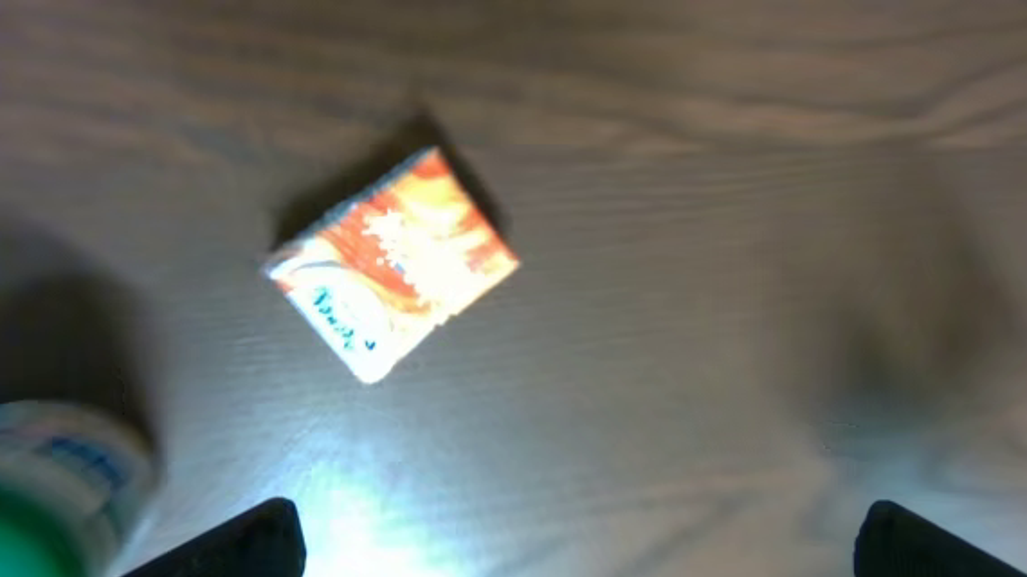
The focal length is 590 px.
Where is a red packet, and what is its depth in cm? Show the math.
Position in the image: (400, 258)
Edges: (314, 326), (474, 203)
Size in the image = √((474 - 314)² + (326 - 203)²) = 202 px
Actual size ≈ 7.0 cm
Depth = focal length × actual size / size in the image = 590 × 7.0 / 202 = 20.4 cm
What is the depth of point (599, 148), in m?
0.256
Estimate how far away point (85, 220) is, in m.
0.196
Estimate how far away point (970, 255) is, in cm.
35.1
